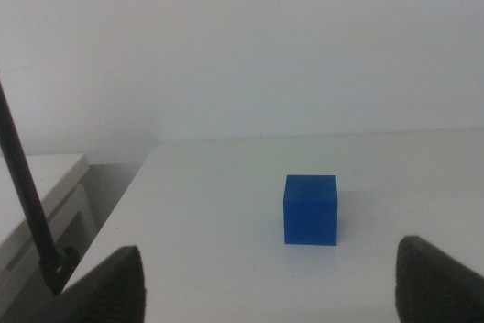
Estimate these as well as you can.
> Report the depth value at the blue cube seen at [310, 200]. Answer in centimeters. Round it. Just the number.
39
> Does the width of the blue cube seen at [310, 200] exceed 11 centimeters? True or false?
False.
